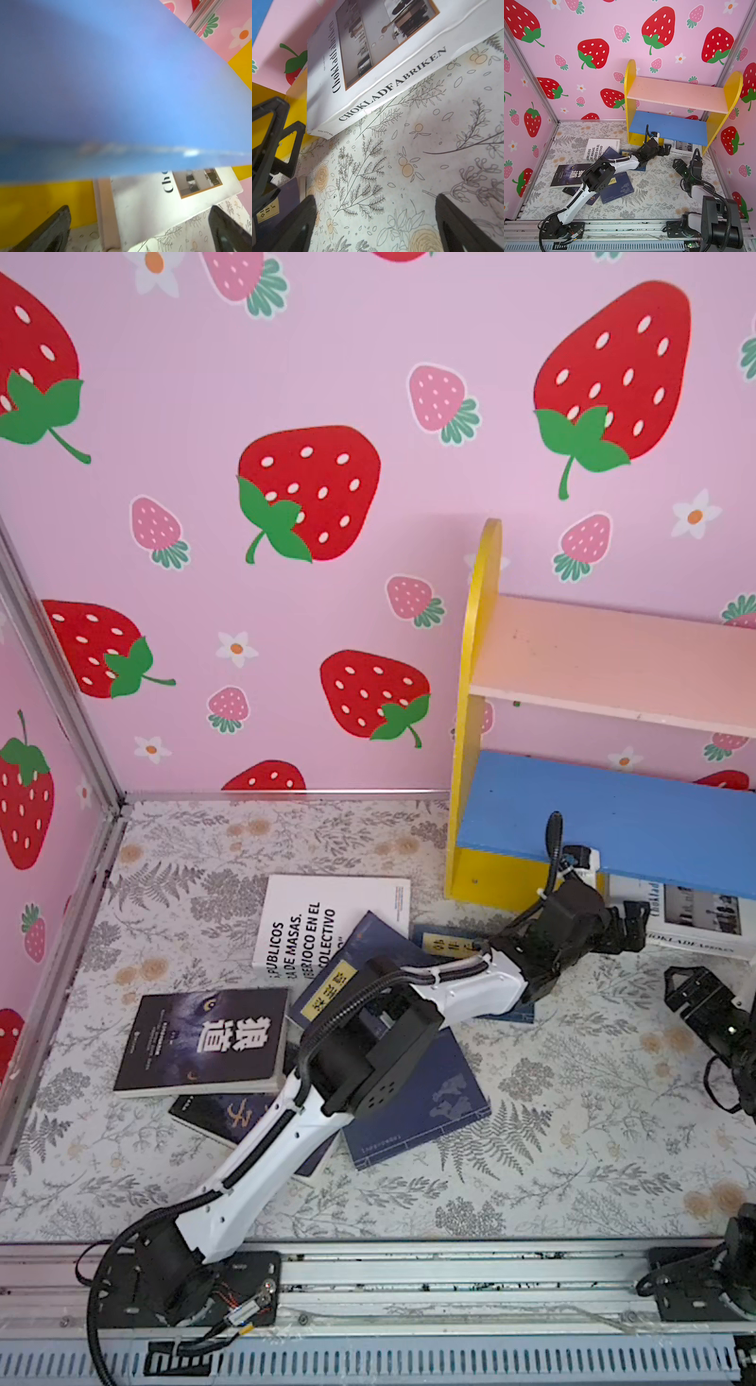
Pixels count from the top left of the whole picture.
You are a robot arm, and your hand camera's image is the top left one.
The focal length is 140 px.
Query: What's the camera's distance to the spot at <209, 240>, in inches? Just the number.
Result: 7.5
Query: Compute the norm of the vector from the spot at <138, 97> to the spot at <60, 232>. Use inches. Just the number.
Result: 3.3
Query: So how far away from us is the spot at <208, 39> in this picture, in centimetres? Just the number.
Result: 38.1
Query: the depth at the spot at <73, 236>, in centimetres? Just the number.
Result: 12.7
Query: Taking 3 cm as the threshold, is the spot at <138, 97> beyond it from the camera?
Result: yes
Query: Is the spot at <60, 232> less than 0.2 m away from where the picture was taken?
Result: yes
